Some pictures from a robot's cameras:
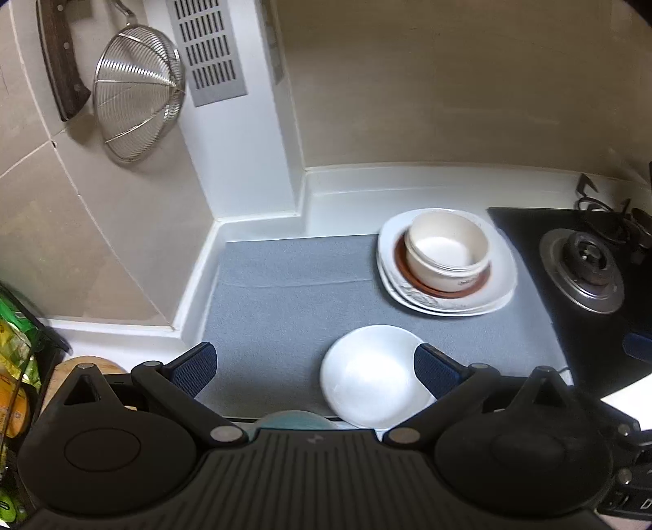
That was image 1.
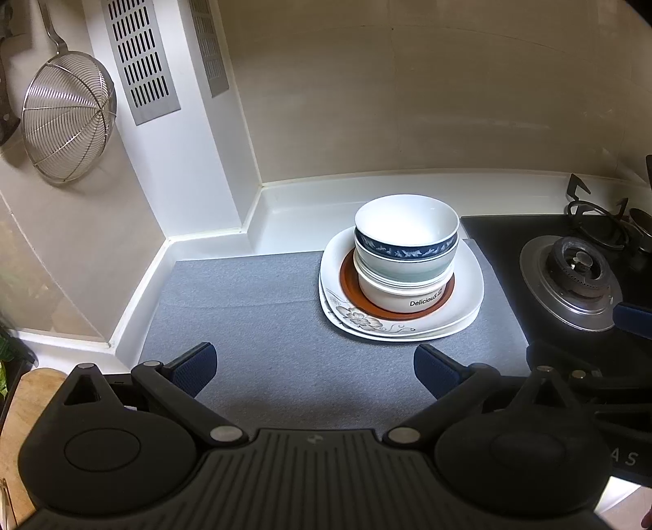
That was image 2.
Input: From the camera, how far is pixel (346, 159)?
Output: About 51.7 cm
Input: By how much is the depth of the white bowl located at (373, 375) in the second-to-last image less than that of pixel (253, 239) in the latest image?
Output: 15.4 cm
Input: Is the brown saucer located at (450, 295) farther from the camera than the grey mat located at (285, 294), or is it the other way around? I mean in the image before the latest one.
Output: The grey mat
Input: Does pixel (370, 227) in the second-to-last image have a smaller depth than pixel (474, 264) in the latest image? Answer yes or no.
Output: No
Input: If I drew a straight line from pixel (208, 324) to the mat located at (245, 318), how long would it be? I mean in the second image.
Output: About 5.2 cm
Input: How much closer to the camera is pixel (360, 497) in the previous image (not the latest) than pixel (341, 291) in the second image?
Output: 32.2 cm
